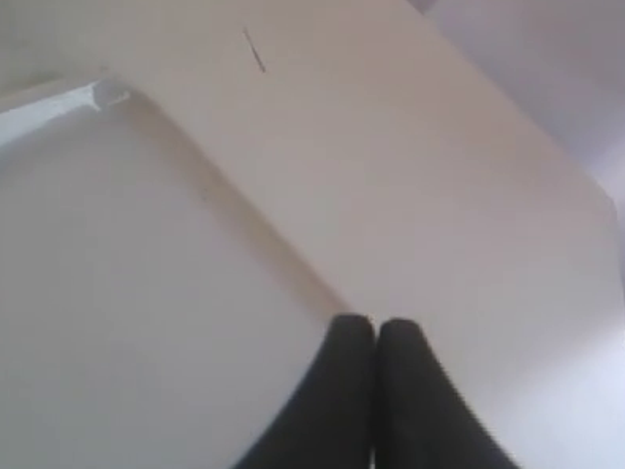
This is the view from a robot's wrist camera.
<question>Which of these is closer to the viewer: point (364, 124) or the tray at (40, 305)?</question>
<answer>the tray at (40, 305)</answer>
<question>distance camera point (211, 11)
A rough figure will do.</question>
<answer>500 millimeters</answer>
<question>Distance of point (13, 228) from the lens? A rough figure will do.</question>
<answer>316 millimeters</answer>
<question>Which one is more in the foreground, point (287, 203) or point (15, 355)?</question>
<answer>point (15, 355)</answer>
<question>What's farther from the viewpoint: point (46, 187) or point (75, 34)?</question>
<answer>point (75, 34)</answer>
<question>Roughly how far is the tray at (40, 305) from point (364, 124) in the actual scene? A rough figure will do.</question>
<answer>284 millimeters</answer>
<question>Any idea how far point (13, 228) is from point (211, 11)? A rough figure will do.</question>
<answer>236 millimeters</answer>
